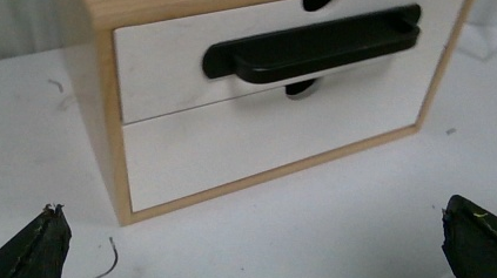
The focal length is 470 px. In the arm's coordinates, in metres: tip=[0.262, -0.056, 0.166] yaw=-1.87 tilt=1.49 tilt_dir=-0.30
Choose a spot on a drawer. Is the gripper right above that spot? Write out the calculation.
Drawer: at (163, 81)
Going straight down, the gripper lands: below the picture
Gap right in the picture ≈ -0.025 m
Gap up in the picture ≈ 0.206 m
Picture right, in the arm's axes = (cos(yaw), sin(yaw)) = (cos(-1.87), sin(-1.87)) = (-0.295, -0.956)
Picture up, in the arm's axes = (-sin(yaw), cos(yaw)) = (0.956, -0.295)
Move = gap right * picture right + gap up * picture up = -0.025 * (-0.295, -0.956) + 0.206 * (0.956, -0.295) = (0.204, -0.037) m
Goal = tip + move = (0.262, -0.056) + (0.204, -0.037) = (0.466, -0.093) m
Distance to move = sqrt(0.204^2 + (-0.037)^2) = 0.207 m
Lined up (within 0.02 m)? 0.207 >= 0.02, so no
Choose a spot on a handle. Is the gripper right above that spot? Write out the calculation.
Handle: at (277, 55)
Going straight down, the gripper lands: below the picture
Gap right in the picture ≈ 0.054 m
Gap up in the picture ≈ 0.222 m
Picture right, in the arm's axes = (cos(yaw), sin(yaw)) = (cos(-1.87), sin(-1.87)) = (-0.295, -0.956)
Picture up, in the arm's axes = (-sin(yaw), cos(yaw)) = (0.956, -0.295)
Move = gap right * picture right + gap up * picture up = 0.054 * (-0.295, -0.956) + 0.222 * (0.956, -0.295) = (0.196, -0.117) m
Goal = tip + move = (0.262, -0.056) + (0.196, -0.117) = (0.458, -0.173) m
Distance to move = sqrt(0.196^2 + (-0.117)^2) = 0.228 m
Lined up (within 0.02 m)? 0.228 >= 0.02, so no
